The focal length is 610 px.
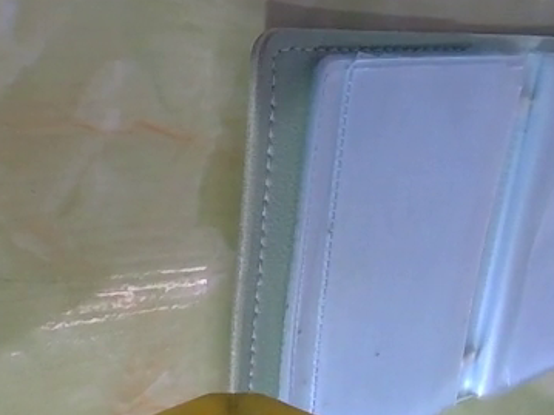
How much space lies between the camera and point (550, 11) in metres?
0.155

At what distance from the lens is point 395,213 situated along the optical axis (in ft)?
0.429

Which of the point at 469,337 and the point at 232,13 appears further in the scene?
the point at 469,337

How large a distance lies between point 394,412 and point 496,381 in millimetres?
42

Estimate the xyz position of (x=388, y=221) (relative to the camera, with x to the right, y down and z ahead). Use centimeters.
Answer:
(2.3, 0.3, 13.0)

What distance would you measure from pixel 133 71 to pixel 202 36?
0.046 ft

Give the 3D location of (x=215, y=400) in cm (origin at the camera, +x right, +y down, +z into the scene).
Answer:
(-0.9, 2.8, 8.6)

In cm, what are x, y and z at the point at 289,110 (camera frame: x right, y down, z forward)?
(0.2, -1.7, 10.7)

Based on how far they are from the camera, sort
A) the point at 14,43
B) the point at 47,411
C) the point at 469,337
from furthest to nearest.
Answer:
the point at 469,337, the point at 47,411, the point at 14,43

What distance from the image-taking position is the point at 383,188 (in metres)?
0.126

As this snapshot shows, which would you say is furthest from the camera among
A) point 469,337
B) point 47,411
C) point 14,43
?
point 469,337

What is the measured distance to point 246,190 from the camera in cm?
11.0

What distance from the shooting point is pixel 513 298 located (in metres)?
0.170

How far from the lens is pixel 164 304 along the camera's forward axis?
0.378 ft

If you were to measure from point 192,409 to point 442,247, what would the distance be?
81 millimetres

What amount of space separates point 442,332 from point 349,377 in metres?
0.030

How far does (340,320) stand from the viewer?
0.131 meters

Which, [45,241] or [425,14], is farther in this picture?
[425,14]

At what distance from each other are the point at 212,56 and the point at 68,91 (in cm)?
2.6

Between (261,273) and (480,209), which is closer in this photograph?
(261,273)

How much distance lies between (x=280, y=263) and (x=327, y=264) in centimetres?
1.2

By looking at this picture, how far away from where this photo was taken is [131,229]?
4.18 inches

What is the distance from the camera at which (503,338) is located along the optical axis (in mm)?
174
